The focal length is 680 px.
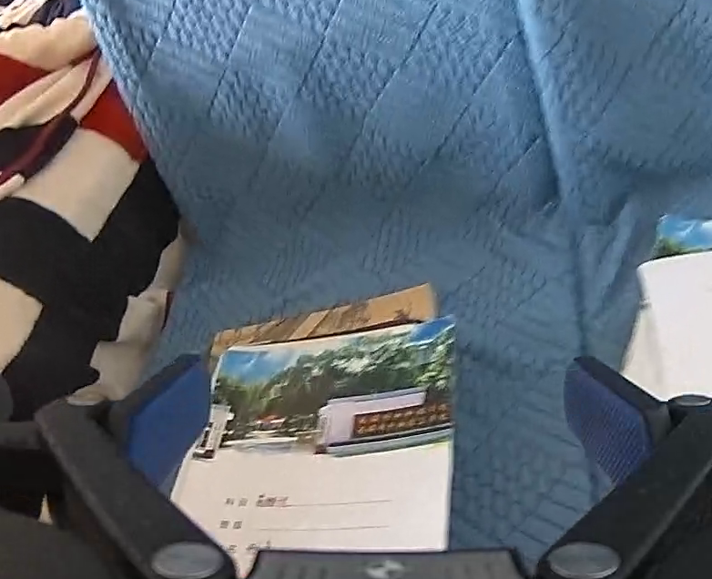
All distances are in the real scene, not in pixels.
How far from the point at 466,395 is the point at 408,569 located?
1.293 ft

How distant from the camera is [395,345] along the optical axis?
47.4cm

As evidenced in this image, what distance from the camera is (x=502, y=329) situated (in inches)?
18.64

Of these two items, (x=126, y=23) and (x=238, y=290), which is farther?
(x=238, y=290)

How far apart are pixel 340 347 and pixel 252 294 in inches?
5.99

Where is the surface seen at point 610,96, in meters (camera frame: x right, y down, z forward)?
(0.179, -0.134, 0.441)

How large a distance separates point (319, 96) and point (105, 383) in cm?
29.2

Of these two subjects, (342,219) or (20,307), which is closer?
(20,307)

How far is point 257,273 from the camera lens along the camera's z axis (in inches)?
24.63

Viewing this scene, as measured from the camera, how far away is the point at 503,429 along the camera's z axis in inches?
16.41

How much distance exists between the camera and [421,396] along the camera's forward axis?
439mm

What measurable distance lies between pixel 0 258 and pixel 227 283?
221 millimetres

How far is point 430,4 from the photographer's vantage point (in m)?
0.462

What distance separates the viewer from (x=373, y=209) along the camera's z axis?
593 millimetres

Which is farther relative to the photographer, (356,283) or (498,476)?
(356,283)

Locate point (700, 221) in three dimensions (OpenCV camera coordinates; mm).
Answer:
(254, -46, 454)

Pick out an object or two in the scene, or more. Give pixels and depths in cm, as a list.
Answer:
- landscape photo cover (337,431): 44.1 cm
- blue sofa seat (514,371): 44.3 cm
- brown booklet (328,321): 51.2 cm

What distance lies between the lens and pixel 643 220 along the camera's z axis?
48.3 centimetres
